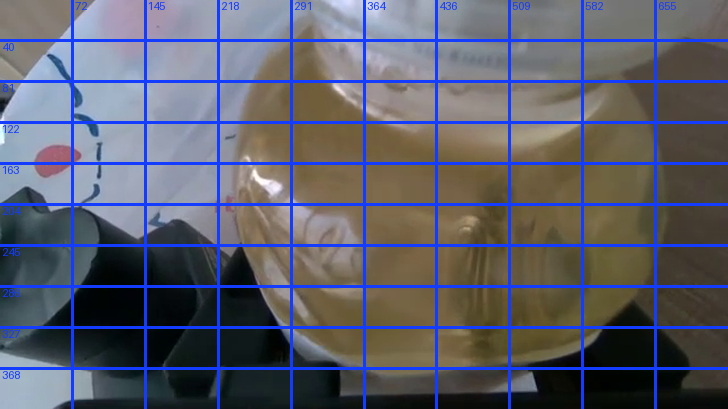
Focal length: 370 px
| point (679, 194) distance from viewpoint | 19.1 centimeters |
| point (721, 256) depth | 16.8 centimeters |
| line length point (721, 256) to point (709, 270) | 1.0 centimeters |
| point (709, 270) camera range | 16.6 centimeters |
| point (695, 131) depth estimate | 21.2 centimeters |
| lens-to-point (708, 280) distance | 16.4 centimeters |
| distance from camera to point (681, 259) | 17.1 centimeters |
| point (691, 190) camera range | 19.1 centimeters |
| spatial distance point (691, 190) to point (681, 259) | 4.4 centimeters |
